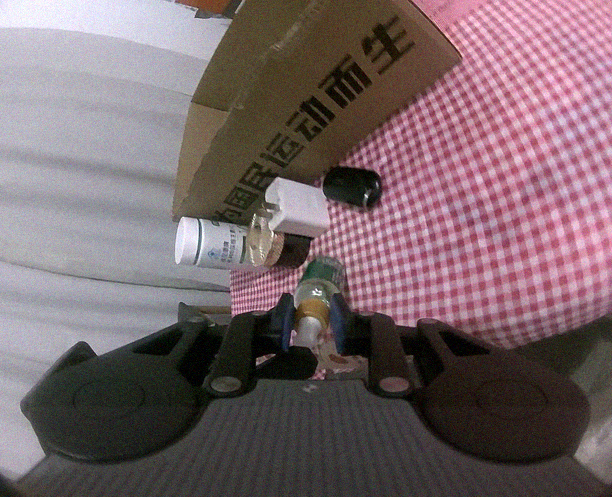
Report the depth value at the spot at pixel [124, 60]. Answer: Around 1.043 m.
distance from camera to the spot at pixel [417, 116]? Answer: It's 0.186 m away.
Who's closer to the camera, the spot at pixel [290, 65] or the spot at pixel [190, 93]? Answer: The spot at pixel [290, 65] is in front.
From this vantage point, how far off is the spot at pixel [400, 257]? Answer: Roughly 0.187 m from the viewpoint.
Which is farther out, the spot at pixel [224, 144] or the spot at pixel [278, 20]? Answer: The spot at pixel [278, 20] is further.
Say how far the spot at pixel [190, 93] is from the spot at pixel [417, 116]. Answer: About 1.587 m.
